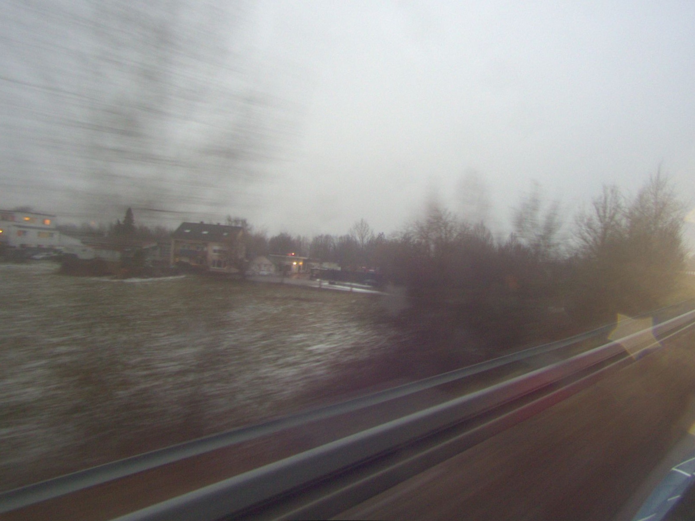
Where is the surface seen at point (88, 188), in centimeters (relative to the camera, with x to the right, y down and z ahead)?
(-354, -95, 582)

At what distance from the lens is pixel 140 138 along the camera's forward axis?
5508mm

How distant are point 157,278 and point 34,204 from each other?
2892 millimetres

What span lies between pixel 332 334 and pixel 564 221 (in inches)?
661

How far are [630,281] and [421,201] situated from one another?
1128 centimetres

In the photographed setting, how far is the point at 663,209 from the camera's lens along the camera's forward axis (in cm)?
2396

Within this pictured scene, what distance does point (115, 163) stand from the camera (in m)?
5.36

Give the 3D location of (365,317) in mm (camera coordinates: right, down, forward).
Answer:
(449, 1304, 10308)

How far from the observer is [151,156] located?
20.1ft

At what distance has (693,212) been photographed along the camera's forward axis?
27.3m

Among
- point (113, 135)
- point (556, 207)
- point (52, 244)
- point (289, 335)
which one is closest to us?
point (113, 135)

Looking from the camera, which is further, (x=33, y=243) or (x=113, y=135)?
(x=33, y=243)

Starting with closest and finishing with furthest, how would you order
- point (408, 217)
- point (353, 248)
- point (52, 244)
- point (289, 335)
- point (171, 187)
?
point (171, 187) < point (52, 244) < point (408, 217) < point (289, 335) < point (353, 248)

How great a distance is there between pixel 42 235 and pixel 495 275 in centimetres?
880

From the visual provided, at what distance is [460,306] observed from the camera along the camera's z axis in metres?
9.47

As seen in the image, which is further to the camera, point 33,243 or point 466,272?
point 466,272

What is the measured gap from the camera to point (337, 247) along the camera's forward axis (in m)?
75.4

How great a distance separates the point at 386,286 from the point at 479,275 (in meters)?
2.15

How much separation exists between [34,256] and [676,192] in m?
34.5

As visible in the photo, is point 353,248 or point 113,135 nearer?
point 113,135

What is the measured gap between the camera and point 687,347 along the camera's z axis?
25.5ft

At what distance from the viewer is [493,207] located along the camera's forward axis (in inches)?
666

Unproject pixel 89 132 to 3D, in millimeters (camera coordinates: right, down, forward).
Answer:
(-2768, -1326, 4565)
